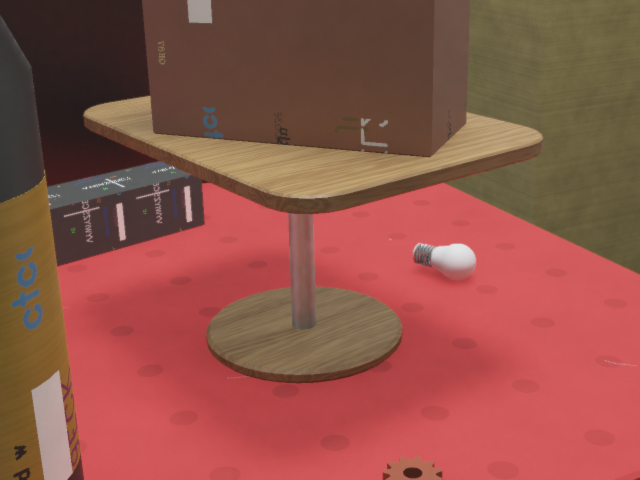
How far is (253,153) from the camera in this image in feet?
1.464

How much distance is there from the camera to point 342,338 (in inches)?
20.71

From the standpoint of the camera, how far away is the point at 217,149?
0.454 meters

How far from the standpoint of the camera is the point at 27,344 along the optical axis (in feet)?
1.062

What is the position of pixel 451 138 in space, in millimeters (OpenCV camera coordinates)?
(63, -48, 463)

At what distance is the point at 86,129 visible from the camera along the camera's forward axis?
30.03 inches

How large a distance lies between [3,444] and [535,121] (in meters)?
2.002

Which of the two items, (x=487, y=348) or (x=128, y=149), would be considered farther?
(x=128, y=149)

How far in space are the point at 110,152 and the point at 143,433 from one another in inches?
14.58

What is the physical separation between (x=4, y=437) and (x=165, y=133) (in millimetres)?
198

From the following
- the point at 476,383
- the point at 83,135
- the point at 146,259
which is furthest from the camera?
the point at 83,135

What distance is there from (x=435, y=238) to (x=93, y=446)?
31.9 centimetres

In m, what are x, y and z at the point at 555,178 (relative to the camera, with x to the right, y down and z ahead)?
(0.551, -0.144, 2.273)

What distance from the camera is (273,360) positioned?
504 millimetres

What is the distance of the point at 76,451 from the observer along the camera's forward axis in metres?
0.361

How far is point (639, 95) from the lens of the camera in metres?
2.311

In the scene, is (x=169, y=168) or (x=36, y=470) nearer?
(x=36, y=470)
